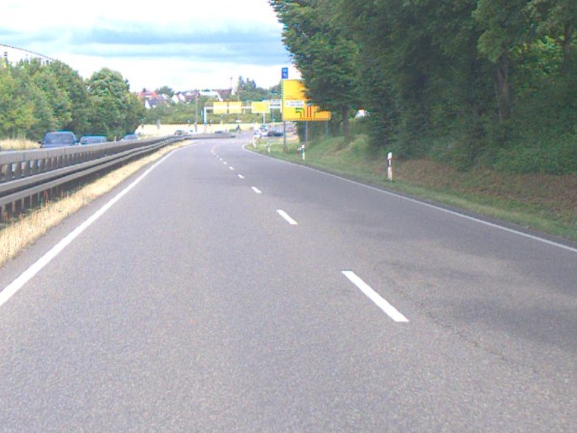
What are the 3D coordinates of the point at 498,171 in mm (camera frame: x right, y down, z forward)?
(6723, -1391, 43146)

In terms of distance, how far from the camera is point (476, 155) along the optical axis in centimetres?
4976

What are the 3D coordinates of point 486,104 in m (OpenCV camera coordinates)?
(7.28, -3.94, 49.50)

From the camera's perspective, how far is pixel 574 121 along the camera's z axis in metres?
38.8

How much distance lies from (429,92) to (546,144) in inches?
834

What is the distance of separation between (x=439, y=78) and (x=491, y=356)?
1807 inches

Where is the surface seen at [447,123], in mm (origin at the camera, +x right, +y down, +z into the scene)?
(6851, -3838, 57884)

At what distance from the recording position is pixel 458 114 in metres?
51.0

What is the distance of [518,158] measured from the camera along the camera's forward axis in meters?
41.0

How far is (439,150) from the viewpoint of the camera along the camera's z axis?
55283 millimetres

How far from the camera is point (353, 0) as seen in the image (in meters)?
56.7

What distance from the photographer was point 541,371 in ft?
29.4

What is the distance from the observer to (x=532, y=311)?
39.1 feet

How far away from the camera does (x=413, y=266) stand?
15.9 metres
